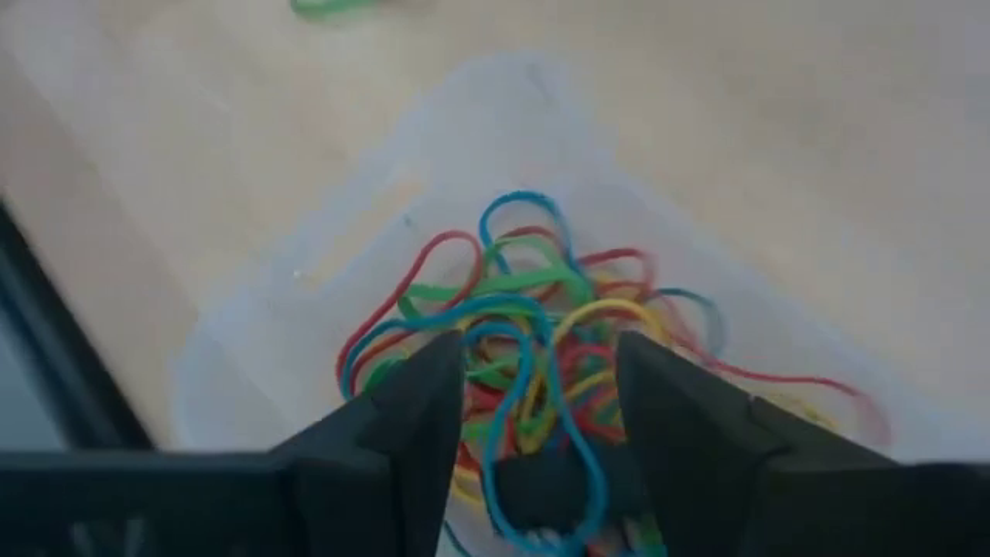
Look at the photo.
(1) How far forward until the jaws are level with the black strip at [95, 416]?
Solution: 0.080 metres more.
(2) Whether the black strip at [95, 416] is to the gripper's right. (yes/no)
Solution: no
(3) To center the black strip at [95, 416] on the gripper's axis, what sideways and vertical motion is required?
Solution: Shift 0.179 metres left and 0.073 metres down.
